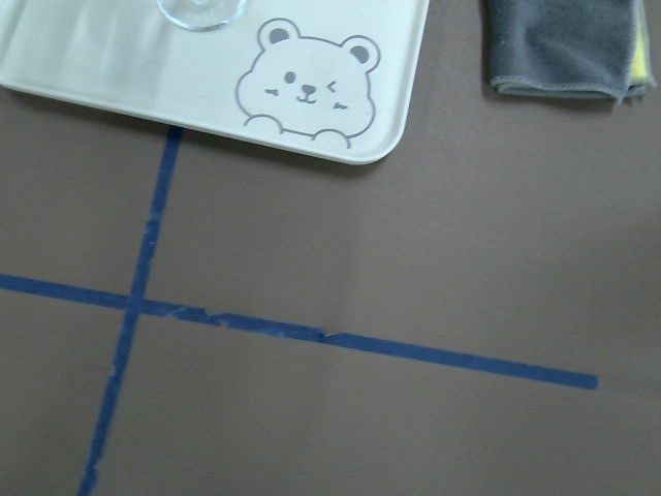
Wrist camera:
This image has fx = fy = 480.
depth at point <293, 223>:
13.2 in
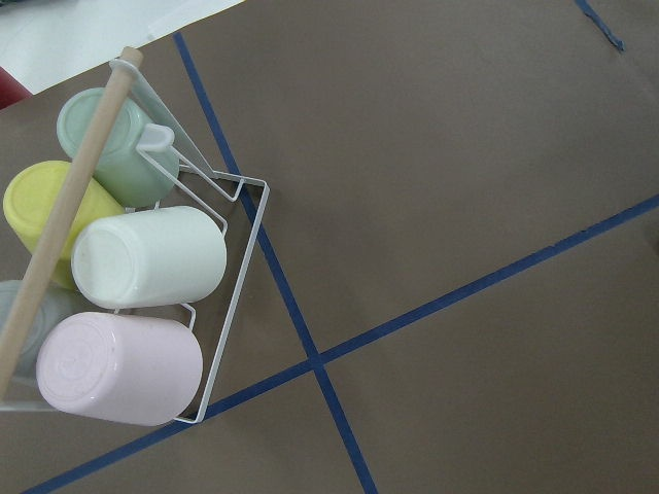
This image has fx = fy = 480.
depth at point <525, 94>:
18.7 in
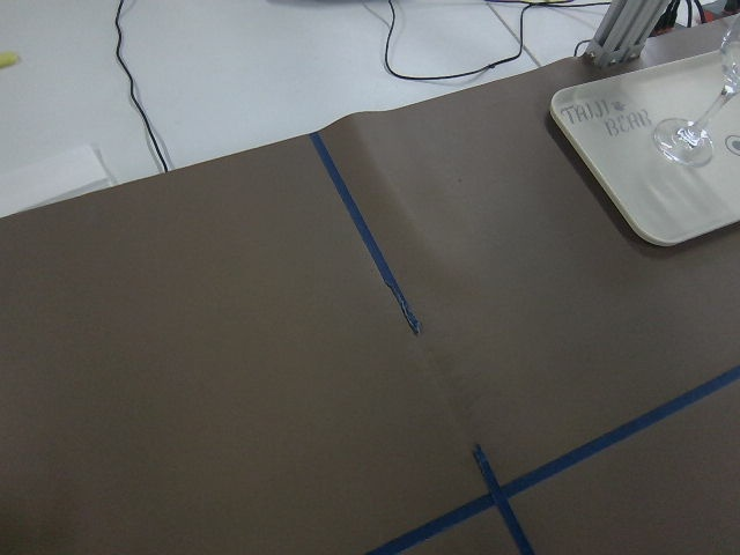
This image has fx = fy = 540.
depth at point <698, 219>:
22.2 in
